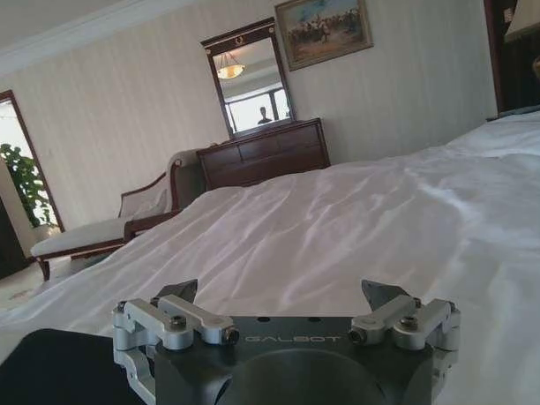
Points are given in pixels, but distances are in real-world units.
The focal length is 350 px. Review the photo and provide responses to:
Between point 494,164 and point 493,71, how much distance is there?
2826mm

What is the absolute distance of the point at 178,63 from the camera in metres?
3.523

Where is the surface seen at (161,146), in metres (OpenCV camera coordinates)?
(-1.169, -0.599, 3.738)

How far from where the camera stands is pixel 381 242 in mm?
546

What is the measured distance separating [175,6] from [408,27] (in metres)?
2.222

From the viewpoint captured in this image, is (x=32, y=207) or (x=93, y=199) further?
(x=32, y=207)

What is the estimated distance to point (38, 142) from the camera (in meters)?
3.932

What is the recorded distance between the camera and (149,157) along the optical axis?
3.783 metres

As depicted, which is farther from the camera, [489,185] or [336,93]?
[336,93]

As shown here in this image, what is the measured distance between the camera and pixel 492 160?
2.862 ft

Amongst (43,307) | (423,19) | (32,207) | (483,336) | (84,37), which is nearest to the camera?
(483,336)

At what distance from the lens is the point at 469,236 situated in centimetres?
50.3

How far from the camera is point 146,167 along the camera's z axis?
3.813 metres

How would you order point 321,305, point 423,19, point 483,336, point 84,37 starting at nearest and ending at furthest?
1. point 483,336
2. point 321,305
3. point 423,19
4. point 84,37

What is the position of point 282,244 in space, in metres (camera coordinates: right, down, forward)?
(0.024, 0.080, 0.650)

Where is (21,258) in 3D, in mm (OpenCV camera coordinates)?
(-3160, 720, 4314)

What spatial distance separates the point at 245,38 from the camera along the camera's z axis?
332.4 centimetres

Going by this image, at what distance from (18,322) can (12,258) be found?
4636 millimetres

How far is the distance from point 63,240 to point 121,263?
10.128 ft

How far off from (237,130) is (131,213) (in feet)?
4.805

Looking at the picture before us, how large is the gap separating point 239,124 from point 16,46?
8.610 ft

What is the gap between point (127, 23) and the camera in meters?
3.507
